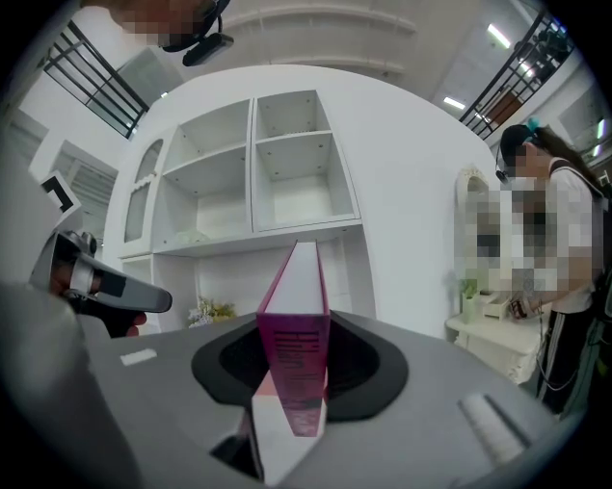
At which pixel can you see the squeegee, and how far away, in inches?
Not found.

I need the actual distance from pixel column 216, row 328 to pixel column 306, row 335, not the on-screen one. Give it in inches.
Approximately 2 inches.

Point to a book.
column 294, row 350

